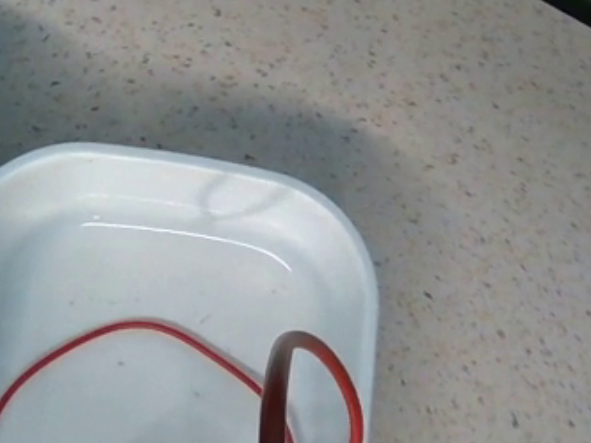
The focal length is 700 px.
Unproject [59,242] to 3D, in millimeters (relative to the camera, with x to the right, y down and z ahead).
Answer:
(-106, 10, 307)

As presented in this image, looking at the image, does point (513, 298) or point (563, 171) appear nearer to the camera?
point (513, 298)

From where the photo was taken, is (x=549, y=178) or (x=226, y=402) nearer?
(x=226, y=402)

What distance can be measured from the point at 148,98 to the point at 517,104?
193 mm

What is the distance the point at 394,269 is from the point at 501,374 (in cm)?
7.1

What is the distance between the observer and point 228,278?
32.1 cm

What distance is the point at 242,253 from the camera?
32.3cm

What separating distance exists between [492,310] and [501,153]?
3.24 inches

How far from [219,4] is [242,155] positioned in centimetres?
8.4

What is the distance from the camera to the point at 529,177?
365 mm

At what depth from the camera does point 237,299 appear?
31.9cm

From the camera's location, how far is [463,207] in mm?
355

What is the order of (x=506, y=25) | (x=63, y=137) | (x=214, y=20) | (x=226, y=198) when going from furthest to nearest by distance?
(x=506, y=25)
(x=214, y=20)
(x=63, y=137)
(x=226, y=198)

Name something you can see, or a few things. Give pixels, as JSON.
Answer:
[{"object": "red cable", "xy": [276, 410]}]

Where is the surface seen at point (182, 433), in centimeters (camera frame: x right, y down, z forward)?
(-5.0, 9.3, 30.2)

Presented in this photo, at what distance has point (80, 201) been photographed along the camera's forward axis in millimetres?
296

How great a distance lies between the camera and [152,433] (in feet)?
0.985

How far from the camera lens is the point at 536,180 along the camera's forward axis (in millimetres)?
365
